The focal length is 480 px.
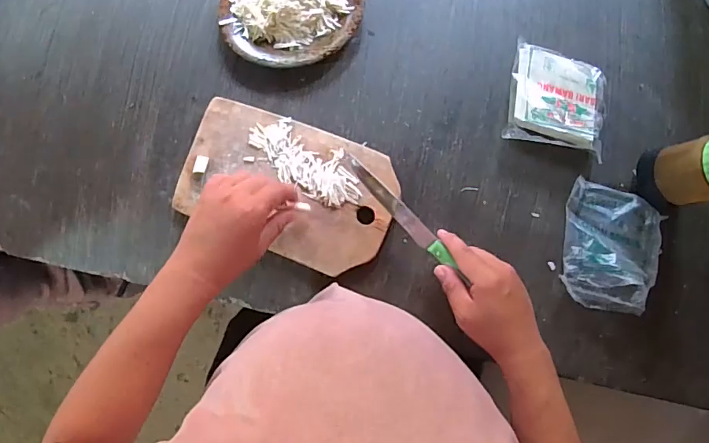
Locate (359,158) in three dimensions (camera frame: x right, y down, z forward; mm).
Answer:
(7, -78, 590)

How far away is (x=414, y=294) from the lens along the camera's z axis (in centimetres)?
58.8

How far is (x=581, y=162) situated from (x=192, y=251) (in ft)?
1.609

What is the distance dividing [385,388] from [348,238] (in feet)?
0.881

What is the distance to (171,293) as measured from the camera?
442mm

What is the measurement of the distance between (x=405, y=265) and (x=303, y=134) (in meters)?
0.204

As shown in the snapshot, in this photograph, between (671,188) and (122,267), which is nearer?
(671,188)

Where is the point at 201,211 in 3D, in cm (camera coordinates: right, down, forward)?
(-15.9, -1.3, 49.3)

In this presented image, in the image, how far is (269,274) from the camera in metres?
0.607

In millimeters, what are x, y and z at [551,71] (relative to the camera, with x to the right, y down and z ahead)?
(251, -196, 556)

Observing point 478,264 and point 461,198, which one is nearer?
point 478,264

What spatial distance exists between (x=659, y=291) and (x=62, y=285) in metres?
1.380

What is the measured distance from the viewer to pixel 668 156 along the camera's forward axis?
0.489 metres

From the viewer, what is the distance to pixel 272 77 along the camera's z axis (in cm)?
61.6

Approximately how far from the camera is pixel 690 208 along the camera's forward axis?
1.860 ft

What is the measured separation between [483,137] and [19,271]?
3.306 ft

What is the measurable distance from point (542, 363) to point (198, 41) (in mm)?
601

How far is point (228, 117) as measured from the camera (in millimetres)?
605

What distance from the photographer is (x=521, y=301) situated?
491mm

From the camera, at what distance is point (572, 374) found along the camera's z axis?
56.6cm
